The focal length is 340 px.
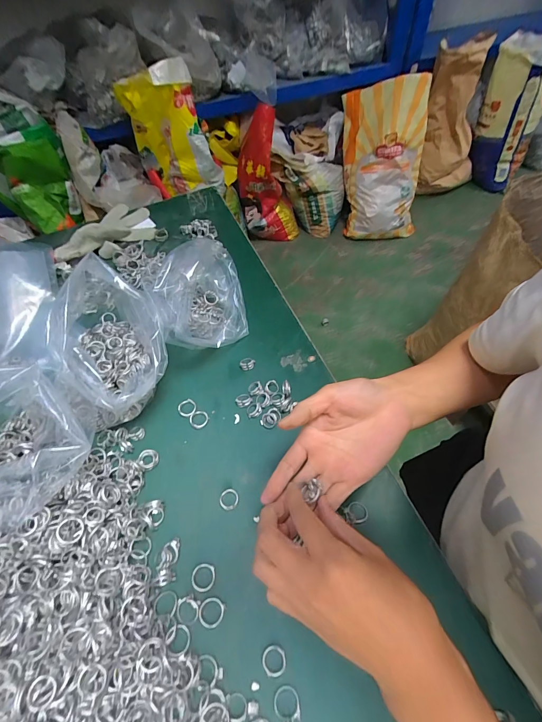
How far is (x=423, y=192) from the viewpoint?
1.960m

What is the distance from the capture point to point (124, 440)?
39.6 cm

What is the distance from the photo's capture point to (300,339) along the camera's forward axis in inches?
18.55

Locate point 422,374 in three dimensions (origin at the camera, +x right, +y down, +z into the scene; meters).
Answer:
(0.151, 0.014, 0.334)

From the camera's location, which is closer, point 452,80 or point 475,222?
point 452,80

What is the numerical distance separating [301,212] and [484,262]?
110.6 centimetres

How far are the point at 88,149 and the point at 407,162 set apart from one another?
133.2 cm

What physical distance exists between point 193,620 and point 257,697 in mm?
77

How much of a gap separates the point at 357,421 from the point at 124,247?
1.681ft

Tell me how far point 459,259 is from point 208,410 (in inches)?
64.29

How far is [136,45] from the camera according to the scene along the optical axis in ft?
4.006

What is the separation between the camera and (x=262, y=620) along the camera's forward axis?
299mm

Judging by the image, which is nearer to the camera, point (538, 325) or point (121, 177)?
point (538, 325)

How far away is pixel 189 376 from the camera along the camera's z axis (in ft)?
1.481

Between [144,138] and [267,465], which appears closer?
[267,465]

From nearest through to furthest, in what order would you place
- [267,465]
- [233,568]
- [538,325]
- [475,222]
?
[538,325] < [233,568] < [267,465] < [475,222]

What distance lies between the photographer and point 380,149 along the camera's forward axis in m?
1.533

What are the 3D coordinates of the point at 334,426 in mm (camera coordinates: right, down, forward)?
(55, 57, 294)

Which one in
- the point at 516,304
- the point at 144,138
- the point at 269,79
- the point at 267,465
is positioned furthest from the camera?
the point at 269,79

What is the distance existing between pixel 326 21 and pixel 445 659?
211.4cm

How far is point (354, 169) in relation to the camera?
166.4cm

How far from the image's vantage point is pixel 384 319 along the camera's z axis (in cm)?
144.2

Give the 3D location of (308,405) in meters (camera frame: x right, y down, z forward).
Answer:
(0.032, 0.038, 0.286)
